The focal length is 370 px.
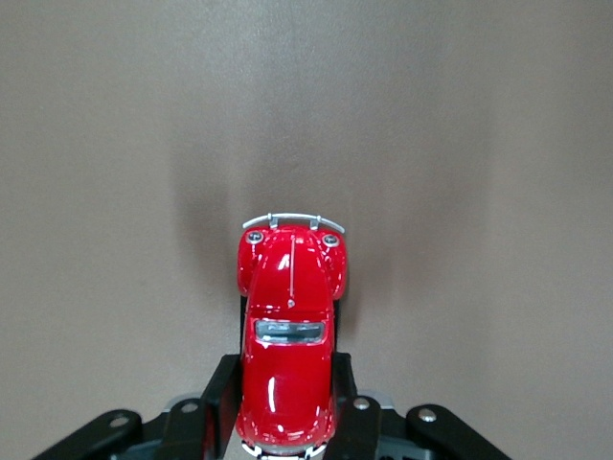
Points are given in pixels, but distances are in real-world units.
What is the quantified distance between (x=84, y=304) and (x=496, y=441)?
212 millimetres

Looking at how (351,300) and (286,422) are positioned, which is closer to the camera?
(286,422)

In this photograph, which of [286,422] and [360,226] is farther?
[360,226]

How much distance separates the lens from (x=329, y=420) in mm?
145

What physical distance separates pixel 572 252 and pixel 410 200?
0.262ft

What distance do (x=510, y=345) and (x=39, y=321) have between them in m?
0.23

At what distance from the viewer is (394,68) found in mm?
159

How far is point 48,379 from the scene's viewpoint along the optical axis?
0.18 metres

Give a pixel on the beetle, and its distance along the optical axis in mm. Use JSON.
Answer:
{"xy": [288, 330], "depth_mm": 142}

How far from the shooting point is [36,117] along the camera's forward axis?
16.2cm

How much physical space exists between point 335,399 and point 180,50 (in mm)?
153

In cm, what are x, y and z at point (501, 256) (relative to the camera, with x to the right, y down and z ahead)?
(8.9, 1.0, 17.1)

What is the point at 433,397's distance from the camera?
0.593ft

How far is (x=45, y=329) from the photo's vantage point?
17.6 cm

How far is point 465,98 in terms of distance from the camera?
0.16m

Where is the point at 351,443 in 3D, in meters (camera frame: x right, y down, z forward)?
(0.010, 0.051, 0.091)

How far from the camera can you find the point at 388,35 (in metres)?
0.16
